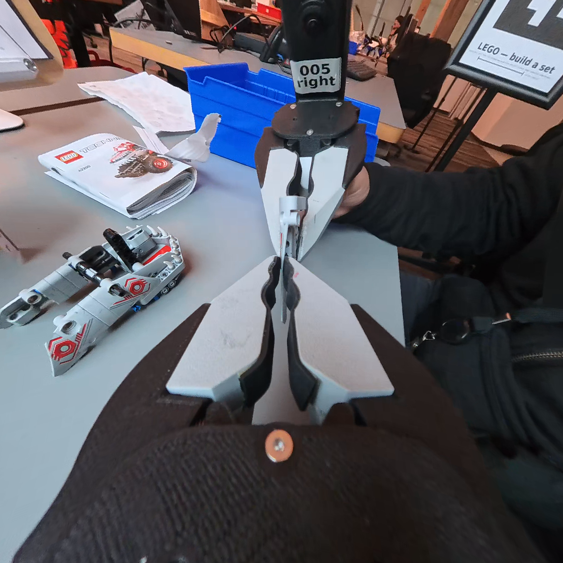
[request] Estimate, in the real 3D scene, the distance from the spot at 212,50 to the spot at 415,59.
[reply] 261.8 cm.
[request] What's the depth to the blue bin @ 237,100?
[reply] 32.9 cm.
[request] Is the spot at 212,50 or the folded instruction booklet @ 122,173 the nearer one?
[reply] The folded instruction booklet @ 122,173.
